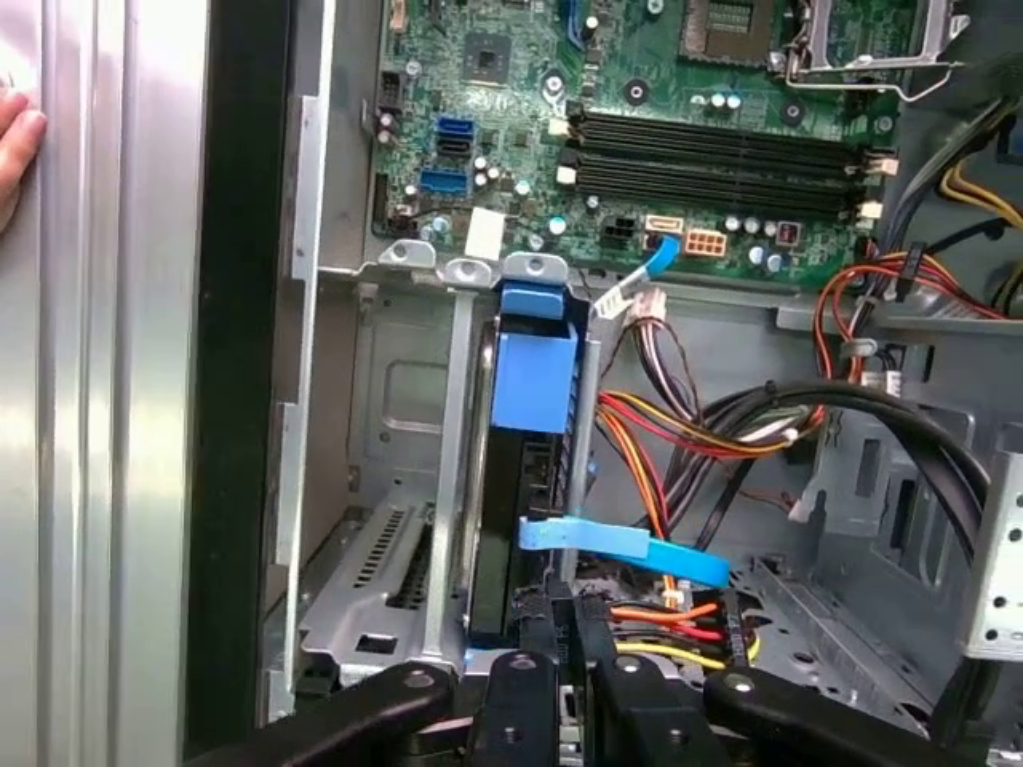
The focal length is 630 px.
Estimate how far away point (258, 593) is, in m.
0.166
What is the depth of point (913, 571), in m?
0.262
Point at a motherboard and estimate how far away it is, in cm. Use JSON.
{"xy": [605, 127], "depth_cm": 29.6}
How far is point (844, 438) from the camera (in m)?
0.279
